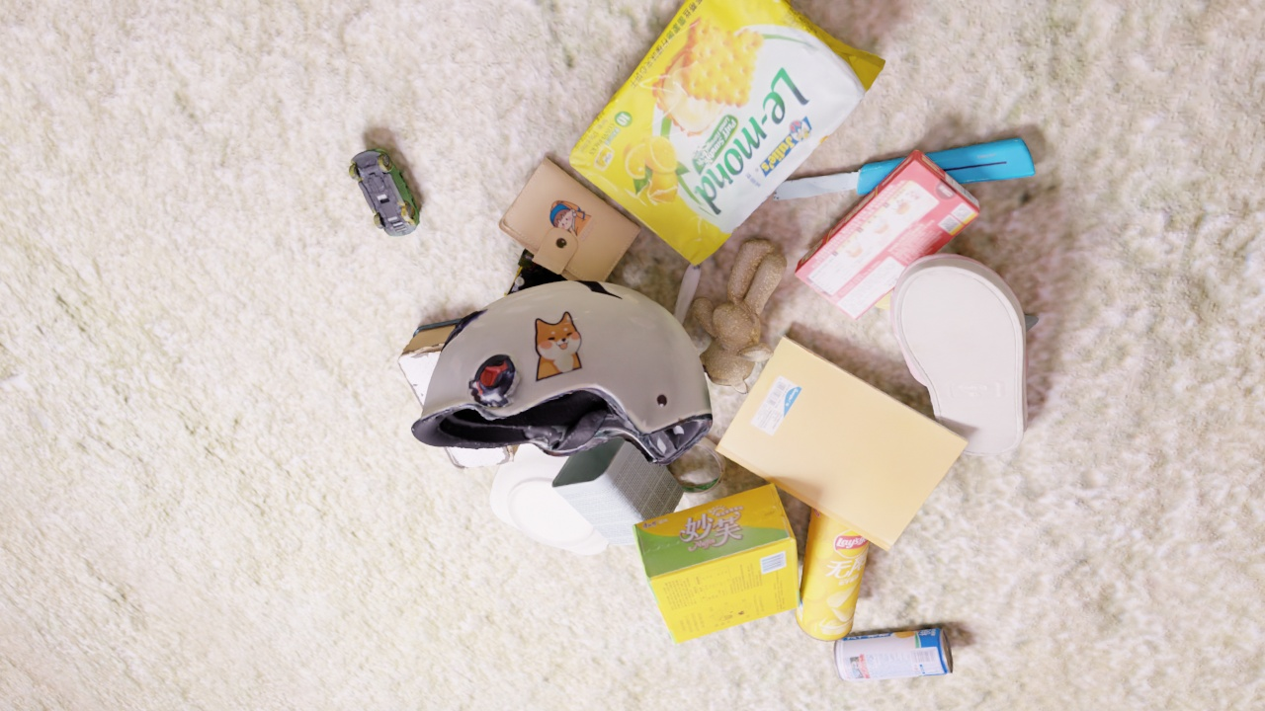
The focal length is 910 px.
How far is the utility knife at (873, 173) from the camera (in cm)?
78.5
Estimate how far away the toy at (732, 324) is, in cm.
88.2
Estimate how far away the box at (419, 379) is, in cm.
101.8
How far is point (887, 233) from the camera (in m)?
0.787
